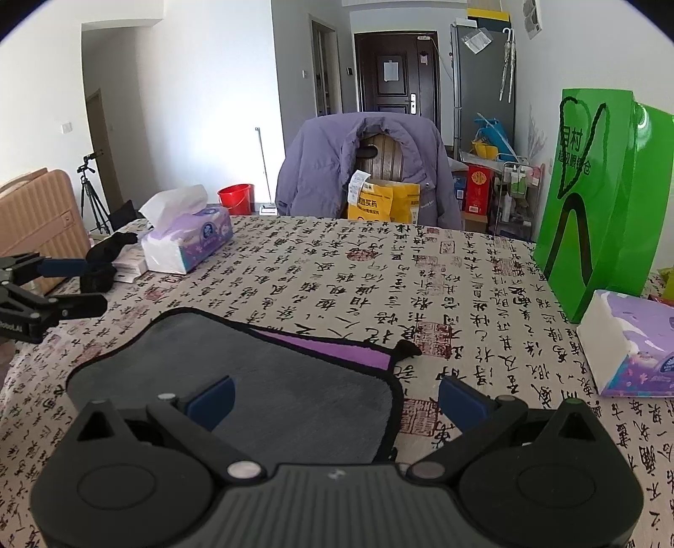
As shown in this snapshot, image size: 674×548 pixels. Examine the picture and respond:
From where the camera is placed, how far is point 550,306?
1.056ft

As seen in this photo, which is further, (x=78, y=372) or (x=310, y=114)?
(x=310, y=114)

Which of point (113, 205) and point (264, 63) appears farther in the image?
point (113, 205)

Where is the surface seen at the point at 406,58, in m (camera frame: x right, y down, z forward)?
(0.953, -3.438, 3.312)

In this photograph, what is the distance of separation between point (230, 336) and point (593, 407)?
0.361 meters

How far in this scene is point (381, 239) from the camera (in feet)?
1.610

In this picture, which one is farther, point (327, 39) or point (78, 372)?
point (327, 39)

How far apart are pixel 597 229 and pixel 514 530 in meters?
0.341

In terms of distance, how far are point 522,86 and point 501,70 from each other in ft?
1.109

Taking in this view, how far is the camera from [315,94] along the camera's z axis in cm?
285.5

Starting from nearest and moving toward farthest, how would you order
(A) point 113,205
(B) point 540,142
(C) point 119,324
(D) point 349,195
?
(C) point 119,324 < (D) point 349,195 < (B) point 540,142 < (A) point 113,205

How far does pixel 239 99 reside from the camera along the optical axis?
2310 mm

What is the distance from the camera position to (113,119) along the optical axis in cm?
274.8

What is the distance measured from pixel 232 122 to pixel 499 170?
92.30 inches

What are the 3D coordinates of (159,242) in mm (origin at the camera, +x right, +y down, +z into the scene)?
(-276, -96, 420)

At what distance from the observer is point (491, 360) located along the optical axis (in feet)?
0.874

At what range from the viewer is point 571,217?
11.67 inches

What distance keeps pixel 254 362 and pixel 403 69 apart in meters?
4.710

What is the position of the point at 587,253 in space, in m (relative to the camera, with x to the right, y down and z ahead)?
(0.275, -0.056, 0.261)

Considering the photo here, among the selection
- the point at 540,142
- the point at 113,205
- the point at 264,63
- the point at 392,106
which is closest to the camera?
the point at 540,142

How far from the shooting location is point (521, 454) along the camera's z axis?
0.178ft

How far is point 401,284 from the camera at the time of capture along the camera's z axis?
0.379m

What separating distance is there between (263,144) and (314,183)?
2054 millimetres
